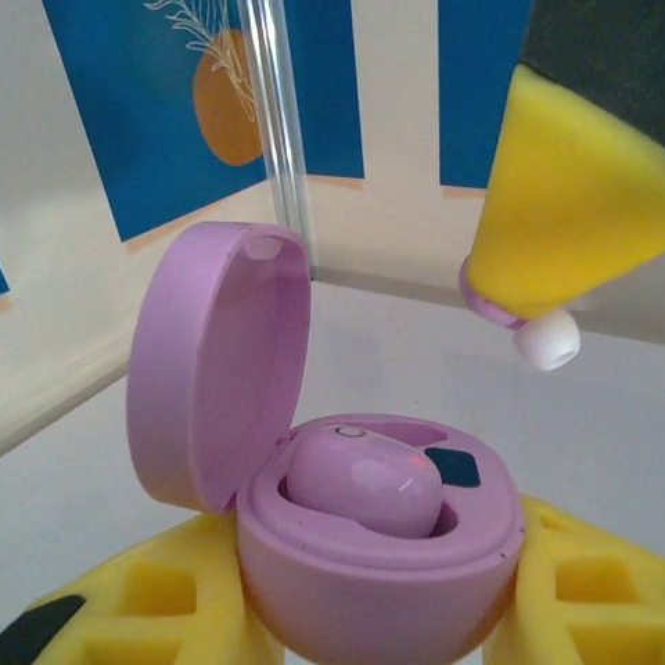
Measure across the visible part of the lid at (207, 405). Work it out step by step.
Real size ≈ 3.6 cm
Endpoints: (188, 506), (244, 225)
Apparent size = √((244 − 188)² + (506 − 225)²) = 287 px
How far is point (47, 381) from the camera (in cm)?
54.9
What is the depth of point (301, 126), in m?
0.755
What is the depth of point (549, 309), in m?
0.092
